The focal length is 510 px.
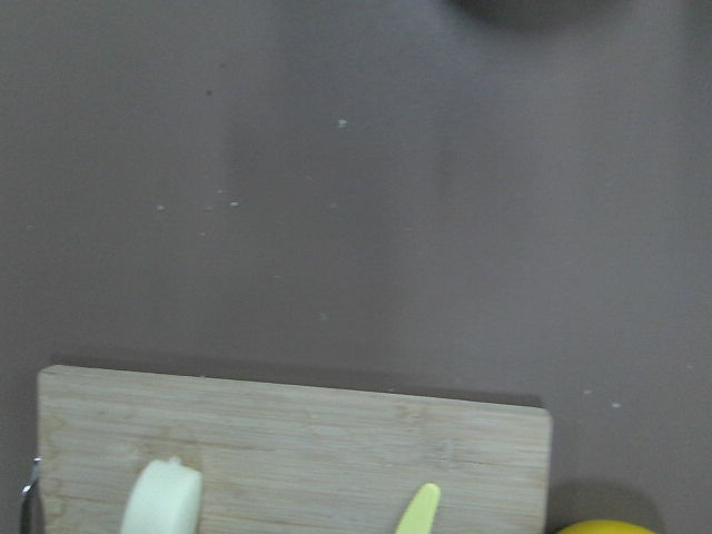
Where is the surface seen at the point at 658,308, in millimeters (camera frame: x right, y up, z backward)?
(190, -27, -325)

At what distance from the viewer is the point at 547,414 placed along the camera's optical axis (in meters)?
0.323

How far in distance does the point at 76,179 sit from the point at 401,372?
0.257m

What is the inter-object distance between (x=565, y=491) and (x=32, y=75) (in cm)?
45.3

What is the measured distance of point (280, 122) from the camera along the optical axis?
33.7 centimetres

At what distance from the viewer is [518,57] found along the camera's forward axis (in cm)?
32.3

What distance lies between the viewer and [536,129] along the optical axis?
325 mm

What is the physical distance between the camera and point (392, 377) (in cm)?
34.1

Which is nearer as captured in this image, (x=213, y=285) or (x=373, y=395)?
(x=373, y=395)

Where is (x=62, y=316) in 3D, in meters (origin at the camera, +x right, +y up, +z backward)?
(-0.205, -0.036, -0.358)

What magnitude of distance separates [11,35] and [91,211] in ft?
0.436

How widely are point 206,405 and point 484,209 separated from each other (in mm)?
219

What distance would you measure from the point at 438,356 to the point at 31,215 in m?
0.296

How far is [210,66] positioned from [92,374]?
21.8 cm

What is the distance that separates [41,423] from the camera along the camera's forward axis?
0.342 metres

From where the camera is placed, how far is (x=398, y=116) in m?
0.331

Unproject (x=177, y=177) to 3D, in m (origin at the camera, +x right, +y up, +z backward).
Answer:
(-0.121, 0.059, -0.346)

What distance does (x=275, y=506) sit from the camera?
1.089 feet

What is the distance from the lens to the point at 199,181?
1.131ft
